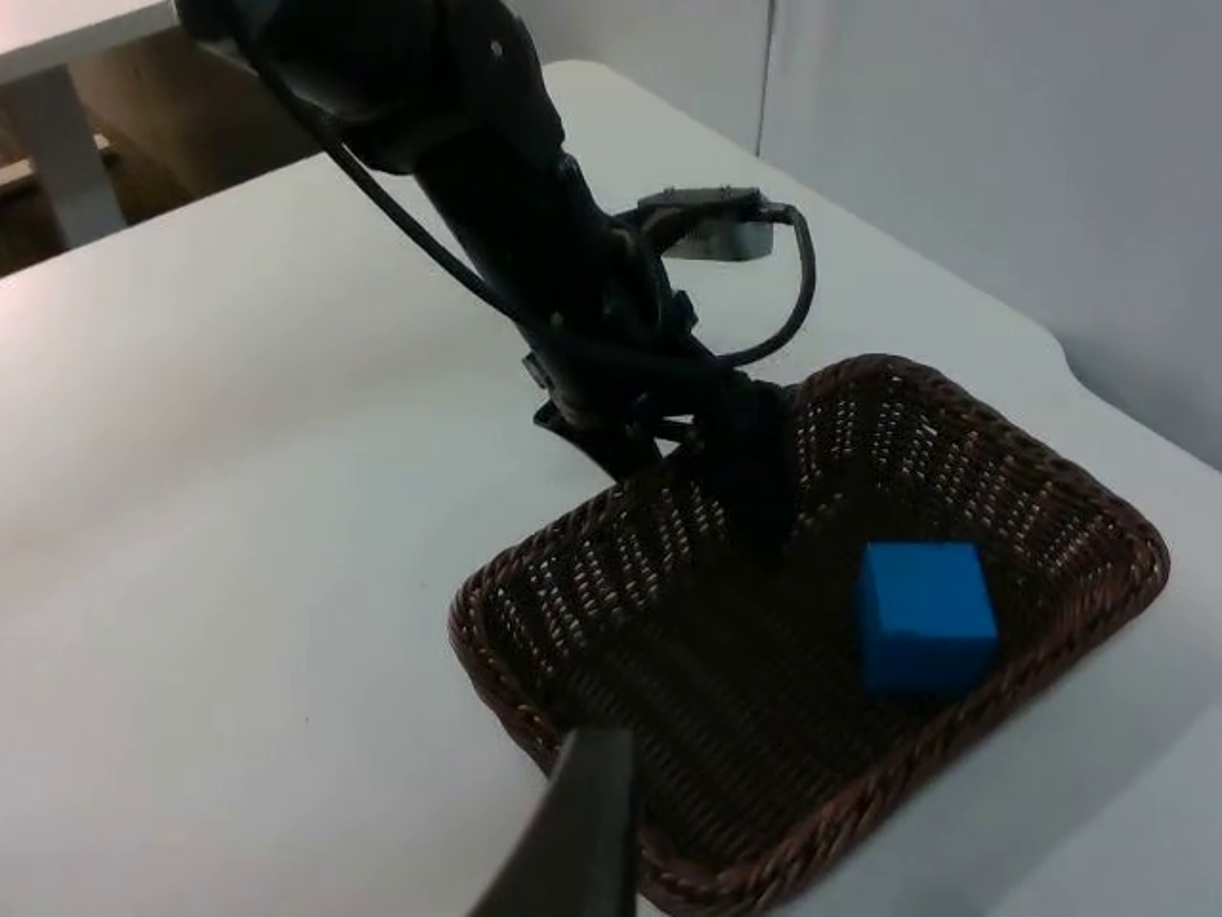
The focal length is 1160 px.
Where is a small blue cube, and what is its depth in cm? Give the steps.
Pixel: (923, 593)
Edge pixels: (927, 543), (927, 692)
Size in the image = 692 - 543 = 149 px
True size ~ 6.8 cm
Distance = focal length * true size / size in the image = 1160 * 6.8 / 149 = 52.9 cm
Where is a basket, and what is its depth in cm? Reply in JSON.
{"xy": [625, 616], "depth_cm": 57.0}
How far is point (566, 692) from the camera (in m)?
0.543
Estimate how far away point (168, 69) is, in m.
1.794
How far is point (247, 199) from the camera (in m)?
0.836
